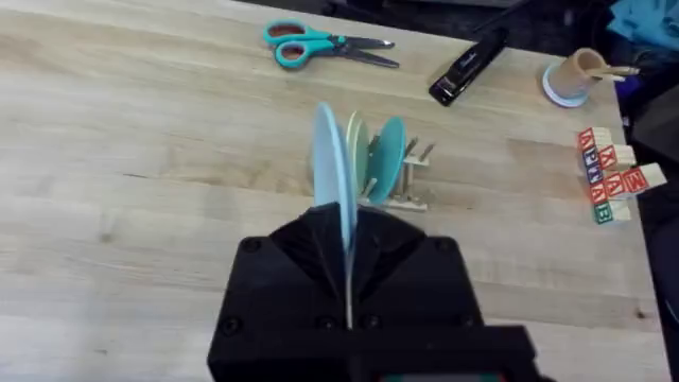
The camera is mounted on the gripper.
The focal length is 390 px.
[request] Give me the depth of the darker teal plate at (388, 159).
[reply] about 0.471 meters
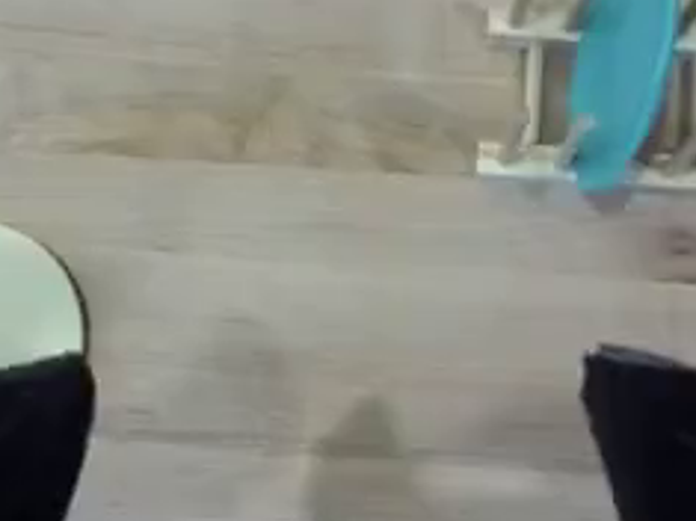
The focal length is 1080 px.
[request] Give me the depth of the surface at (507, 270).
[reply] about 0.513 meters
